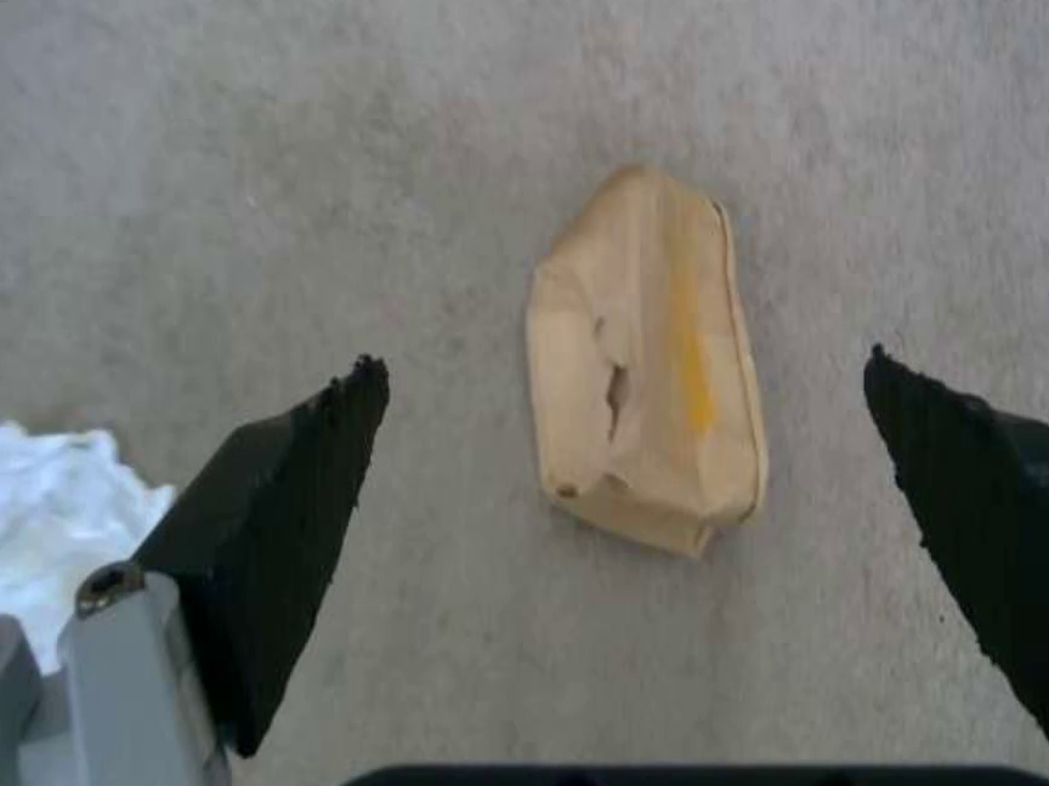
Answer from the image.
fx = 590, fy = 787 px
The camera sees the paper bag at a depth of 30.6 centimetres.
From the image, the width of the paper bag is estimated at 12.6 centimetres.
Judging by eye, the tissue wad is 29.5 centimetres from the camera.
